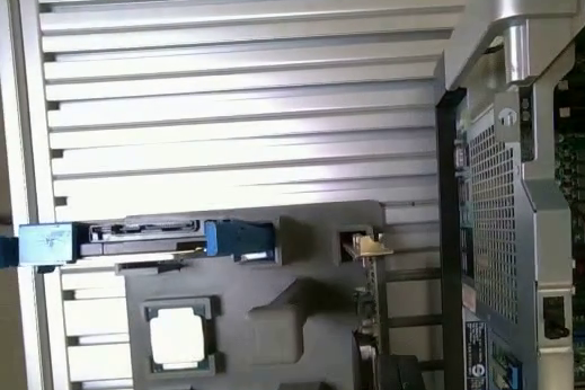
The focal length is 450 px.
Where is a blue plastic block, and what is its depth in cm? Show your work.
Location: (46, 244)
Edge pixels: (48, 224), (48, 265)
Size in the image = 265 - 224 = 41 px
Real size ≈ 1.9 cm
Distance from the camera = focal length · real size / size in the image = 450 · 1.9 / 41 = 20.9 cm
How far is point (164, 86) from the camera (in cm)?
36.2
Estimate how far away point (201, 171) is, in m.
0.367
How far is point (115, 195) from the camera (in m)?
0.367
